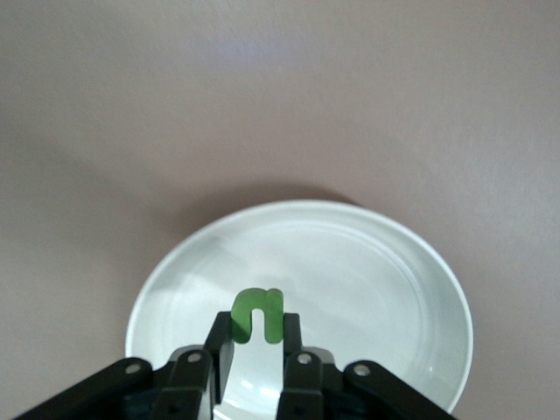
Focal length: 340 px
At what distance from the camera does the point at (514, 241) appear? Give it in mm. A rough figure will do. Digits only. 202
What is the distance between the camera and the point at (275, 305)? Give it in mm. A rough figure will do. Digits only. 148
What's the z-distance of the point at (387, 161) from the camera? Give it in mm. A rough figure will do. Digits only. 187
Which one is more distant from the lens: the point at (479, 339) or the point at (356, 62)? point at (479, 339)
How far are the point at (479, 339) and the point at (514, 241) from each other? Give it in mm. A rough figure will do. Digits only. 70
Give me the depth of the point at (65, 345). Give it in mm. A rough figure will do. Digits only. 217
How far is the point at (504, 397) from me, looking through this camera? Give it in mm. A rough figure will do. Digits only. 235
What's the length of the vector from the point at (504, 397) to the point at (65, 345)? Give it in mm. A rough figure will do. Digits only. 300
